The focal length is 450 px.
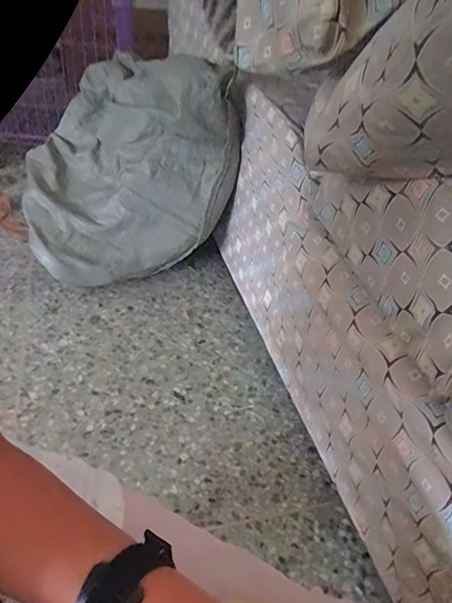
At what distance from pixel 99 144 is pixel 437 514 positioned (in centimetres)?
110.2

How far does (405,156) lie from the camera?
0.508 meters

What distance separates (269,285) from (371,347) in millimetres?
378

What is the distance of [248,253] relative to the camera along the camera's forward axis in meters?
1.114

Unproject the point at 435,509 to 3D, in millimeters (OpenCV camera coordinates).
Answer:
(269, 267, 580)

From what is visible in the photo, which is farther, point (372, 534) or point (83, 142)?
point (83, 142)

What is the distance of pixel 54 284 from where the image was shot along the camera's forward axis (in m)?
1.237

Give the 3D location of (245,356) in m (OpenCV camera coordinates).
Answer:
(0.050, 0.139, 1.131)

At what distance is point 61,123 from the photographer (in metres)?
1.232

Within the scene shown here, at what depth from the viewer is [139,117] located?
1.098 m

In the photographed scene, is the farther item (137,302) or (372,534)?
(137,302)

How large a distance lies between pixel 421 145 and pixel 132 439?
75.5 centimetres

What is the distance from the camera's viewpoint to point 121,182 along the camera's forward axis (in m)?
1.161

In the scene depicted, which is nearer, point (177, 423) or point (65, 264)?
point (177, 423)

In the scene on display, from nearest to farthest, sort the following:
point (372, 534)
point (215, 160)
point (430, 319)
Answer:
point (430, 319), point (372, 534), point (215, 160)

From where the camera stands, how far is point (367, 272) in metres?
0.657

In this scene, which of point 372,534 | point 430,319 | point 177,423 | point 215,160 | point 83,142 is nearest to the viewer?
point 430,319

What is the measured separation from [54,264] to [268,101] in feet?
2.087

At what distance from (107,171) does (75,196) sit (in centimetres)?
10.9

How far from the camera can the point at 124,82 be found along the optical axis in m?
1.164

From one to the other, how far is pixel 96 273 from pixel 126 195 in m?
0.217

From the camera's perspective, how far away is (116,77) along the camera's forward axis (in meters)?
1.165

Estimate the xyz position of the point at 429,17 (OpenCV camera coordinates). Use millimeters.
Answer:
(159, -223, 354)
